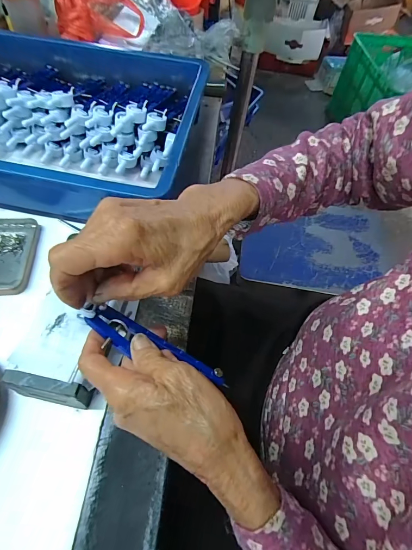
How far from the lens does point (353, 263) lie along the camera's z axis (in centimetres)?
112.8

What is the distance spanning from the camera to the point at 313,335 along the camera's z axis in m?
0.28

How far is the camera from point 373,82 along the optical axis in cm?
158.3

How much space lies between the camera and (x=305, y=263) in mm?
1097

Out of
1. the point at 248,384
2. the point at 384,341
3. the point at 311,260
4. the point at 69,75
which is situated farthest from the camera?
the point at 311,260

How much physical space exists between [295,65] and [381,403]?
2849 millimetres

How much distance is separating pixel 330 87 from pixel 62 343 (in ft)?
8.58

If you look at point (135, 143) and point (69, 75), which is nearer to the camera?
point (135, 143)

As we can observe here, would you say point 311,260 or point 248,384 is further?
point 311,260

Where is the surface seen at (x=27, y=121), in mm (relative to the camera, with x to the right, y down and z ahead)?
(-239, -205, 411)

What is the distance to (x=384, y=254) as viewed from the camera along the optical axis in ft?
3.75

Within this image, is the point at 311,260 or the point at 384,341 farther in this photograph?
the point at 311,260

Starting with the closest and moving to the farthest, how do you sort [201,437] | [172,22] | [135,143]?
[201,437], [135,143], [172,22]

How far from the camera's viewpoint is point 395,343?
0.701 ft

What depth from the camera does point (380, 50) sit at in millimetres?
1761

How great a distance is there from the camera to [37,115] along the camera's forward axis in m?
0.41

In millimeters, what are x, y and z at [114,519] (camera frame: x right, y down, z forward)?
(-62, 165, 208)

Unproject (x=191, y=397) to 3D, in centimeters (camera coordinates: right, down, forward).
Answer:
(-0.8, 6.9, 17.4)

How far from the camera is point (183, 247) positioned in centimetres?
19.6

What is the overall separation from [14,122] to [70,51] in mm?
166

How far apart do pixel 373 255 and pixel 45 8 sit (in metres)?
1.15

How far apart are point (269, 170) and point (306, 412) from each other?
0.641 feet

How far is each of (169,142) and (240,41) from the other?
42.3cm
